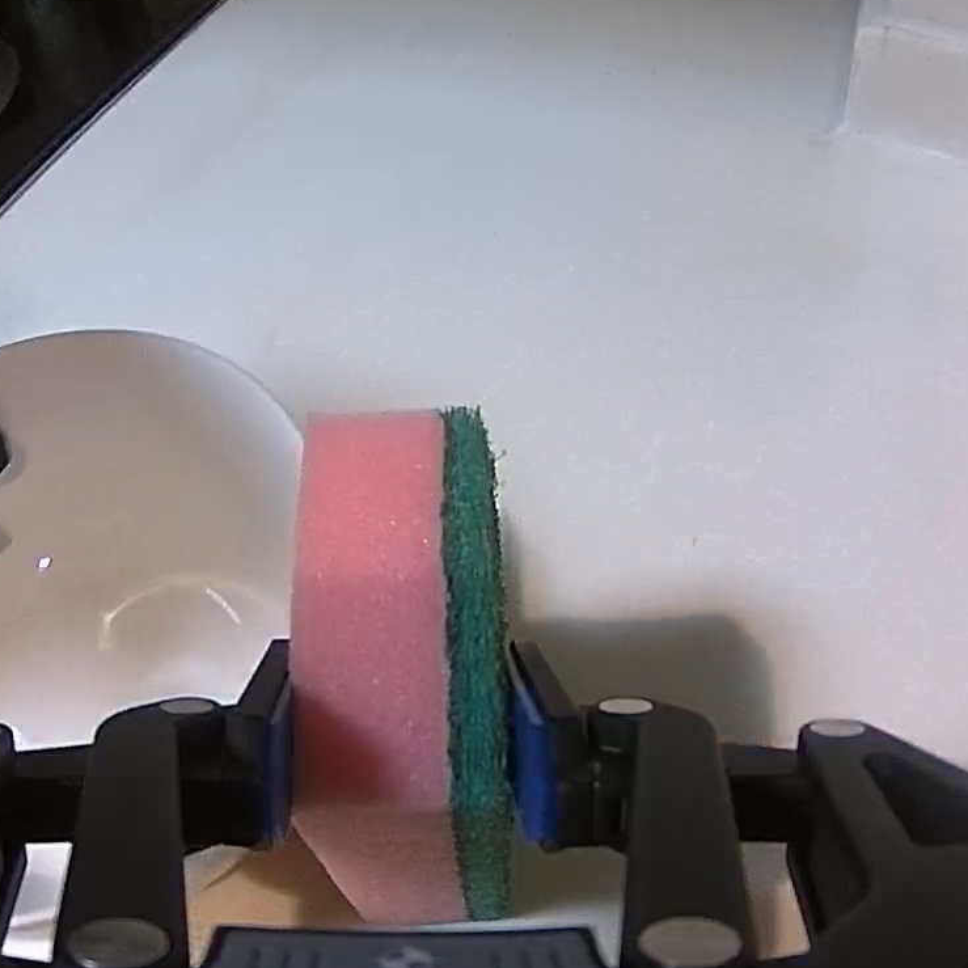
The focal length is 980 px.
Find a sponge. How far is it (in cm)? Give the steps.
Pixel: (398, 554)
Opposite edges: (291, 671), (503, 664)
Span in pixels = √((503 − 291)² + (671 − 664)²) = 212 px
True span ≈ 2.8 cm
Depth = focal length × true span ÷ span in pixels = 980 × 2.8 ÷ 212 = 12.9 cm
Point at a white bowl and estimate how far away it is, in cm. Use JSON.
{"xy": [121, 566], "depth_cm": 27.2}
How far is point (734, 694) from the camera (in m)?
0.24
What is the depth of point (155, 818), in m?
0.07
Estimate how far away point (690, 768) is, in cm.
8.2
